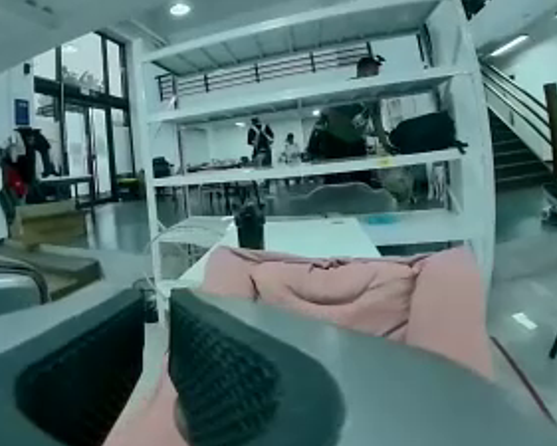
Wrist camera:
Depth reading at the spot at (x=296, y=50)?
a) 3.2 feet b) 13.7 feet c) 6.7 feet d) 1.6 feet
c) 6.7 feet
How much distance separates the camera from the spot at (x=70, y=139)?
a) 13.3 feet b) 6.8 feet
a) 13.3 feet
Tell me the distance from the camera to the spot at (x=26, y=46).
a) 7.3 feet b) 4.7 feet c) 11.2 feet d) 3.1 feet
a) 7.3 feet
